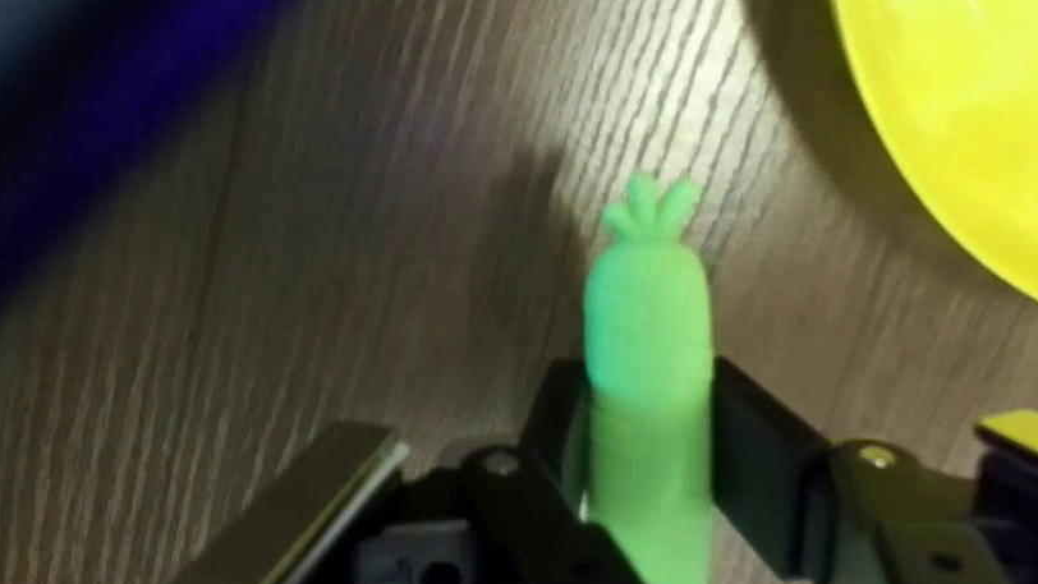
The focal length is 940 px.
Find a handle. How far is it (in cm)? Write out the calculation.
Position in the image: (648, 306)
Opposite edges: (589, 395), (710, 397)
Size in the image = √((710 - 589)² + (397 - 395)²) = 121 px
Real size ≈ 2.0 cm
Depth = focal length × real size / size in the image = 940 × 2.0 / 121 = 15.5 cm
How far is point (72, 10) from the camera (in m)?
0.166
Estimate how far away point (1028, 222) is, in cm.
19.6
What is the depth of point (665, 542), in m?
0.102
